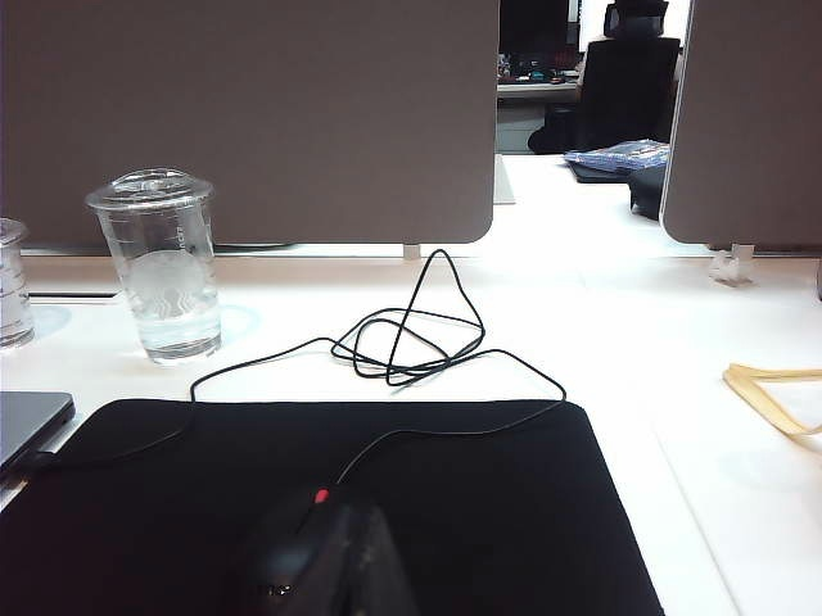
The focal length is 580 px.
Measured along its longest side, the taller cup located at column 152, row 211 is about seventeen centimetres.
From the look of it, the taller cup located at column 152, row 211 is forty-four centimetres from the camera.
